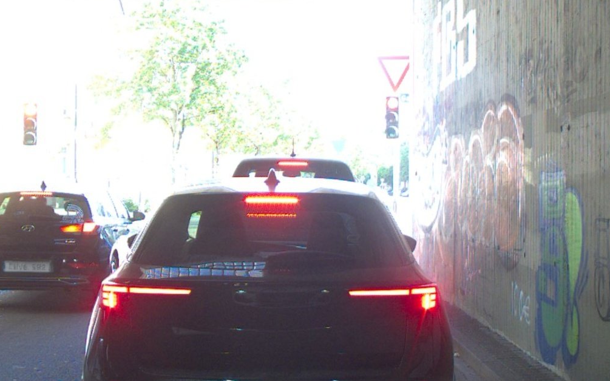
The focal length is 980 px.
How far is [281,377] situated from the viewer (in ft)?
14.0

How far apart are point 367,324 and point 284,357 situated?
394 millimetres

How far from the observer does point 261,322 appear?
4335 millimetres

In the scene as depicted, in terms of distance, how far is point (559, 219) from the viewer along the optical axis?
7.67 meters

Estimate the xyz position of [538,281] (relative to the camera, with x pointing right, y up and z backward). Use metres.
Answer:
(1.99, -0.74, -8.35)

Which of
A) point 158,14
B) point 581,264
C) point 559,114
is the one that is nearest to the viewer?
point 581,264

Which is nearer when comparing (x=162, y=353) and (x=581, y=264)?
(x=162, y=353)

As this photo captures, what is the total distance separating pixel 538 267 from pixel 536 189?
2.08 ft

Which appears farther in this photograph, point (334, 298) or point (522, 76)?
point (522, 76)

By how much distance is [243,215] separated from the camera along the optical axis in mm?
4660

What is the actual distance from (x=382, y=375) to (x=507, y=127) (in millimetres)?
5511

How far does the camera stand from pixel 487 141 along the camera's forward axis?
10322 millimetres

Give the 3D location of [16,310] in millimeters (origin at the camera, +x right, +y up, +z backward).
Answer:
(-3433, -1361, -11737)

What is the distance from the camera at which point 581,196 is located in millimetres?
7132

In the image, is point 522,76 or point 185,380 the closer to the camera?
point 185,380

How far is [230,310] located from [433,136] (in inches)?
384

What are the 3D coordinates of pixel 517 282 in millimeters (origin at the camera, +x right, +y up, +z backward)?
(1962, -809, -9026)

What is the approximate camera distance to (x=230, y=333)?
427 centimetres

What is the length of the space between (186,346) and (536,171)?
4788 mm

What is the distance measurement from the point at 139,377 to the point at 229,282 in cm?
59

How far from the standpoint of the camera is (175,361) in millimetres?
4328

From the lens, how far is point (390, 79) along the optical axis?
64.4 feet

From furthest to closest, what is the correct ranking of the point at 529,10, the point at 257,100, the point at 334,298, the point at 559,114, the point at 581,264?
the point at 257,100
the point at 529,10
the point at 559,114
the point at 581,264
the point at 334,298
